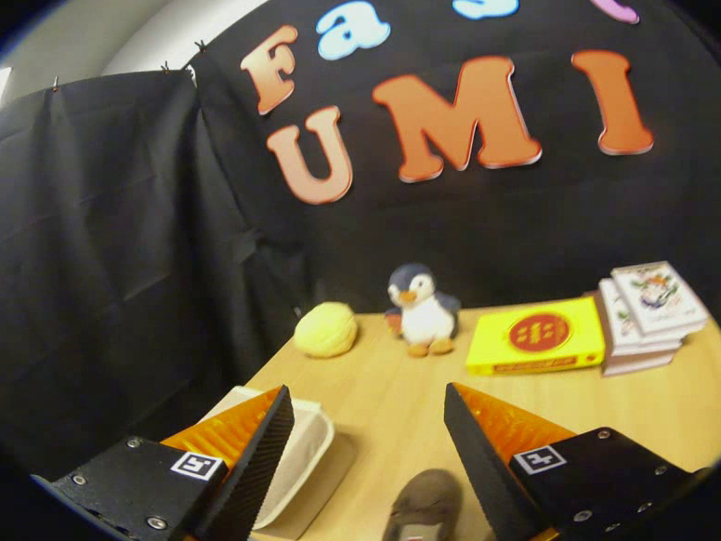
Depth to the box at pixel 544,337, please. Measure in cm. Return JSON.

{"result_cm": 46.5}

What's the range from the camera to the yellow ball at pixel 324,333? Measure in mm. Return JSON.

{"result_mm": 703}

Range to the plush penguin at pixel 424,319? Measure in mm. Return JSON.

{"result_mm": 617}

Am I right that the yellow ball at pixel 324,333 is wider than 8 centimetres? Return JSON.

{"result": true}

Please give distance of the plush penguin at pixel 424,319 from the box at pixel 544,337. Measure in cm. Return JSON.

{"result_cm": 25.0}

